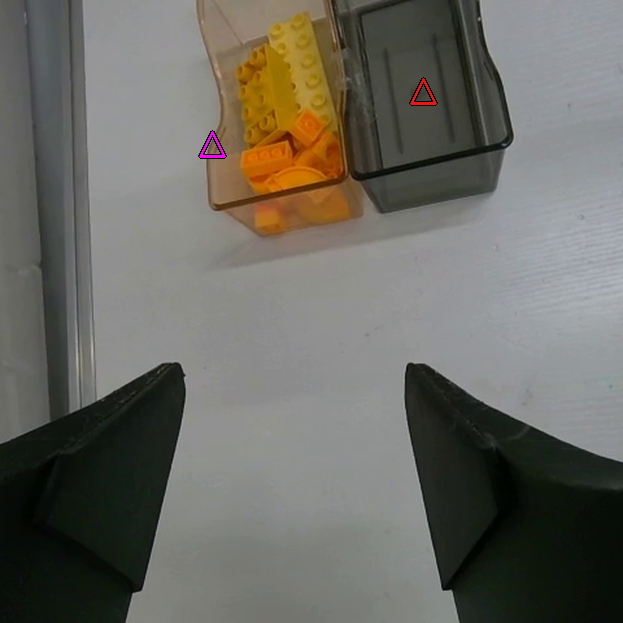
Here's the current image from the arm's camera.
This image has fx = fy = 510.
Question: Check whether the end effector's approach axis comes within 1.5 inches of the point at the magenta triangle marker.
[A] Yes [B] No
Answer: [B] No

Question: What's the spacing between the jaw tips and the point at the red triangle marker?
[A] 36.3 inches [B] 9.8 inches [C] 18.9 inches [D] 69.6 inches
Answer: [B] 9.8 inches

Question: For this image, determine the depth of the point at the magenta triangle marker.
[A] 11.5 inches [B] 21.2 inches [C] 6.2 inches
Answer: [A] 11.5 inches

